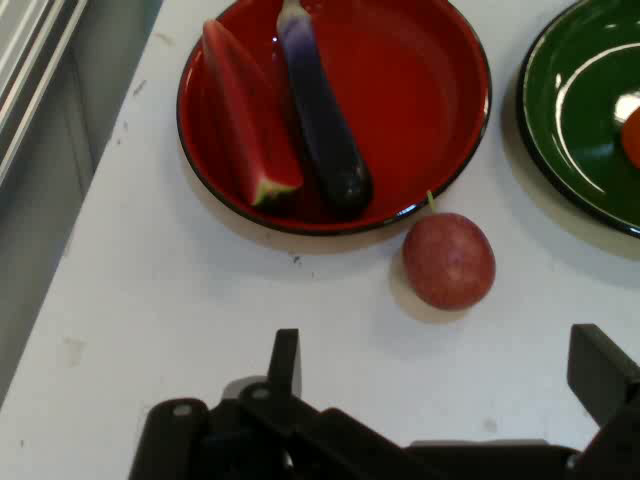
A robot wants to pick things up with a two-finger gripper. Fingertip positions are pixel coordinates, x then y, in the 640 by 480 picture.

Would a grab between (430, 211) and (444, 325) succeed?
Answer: Yes

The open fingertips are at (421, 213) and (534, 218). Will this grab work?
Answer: No

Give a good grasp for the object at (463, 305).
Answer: [[386, 253], [510, 279]]

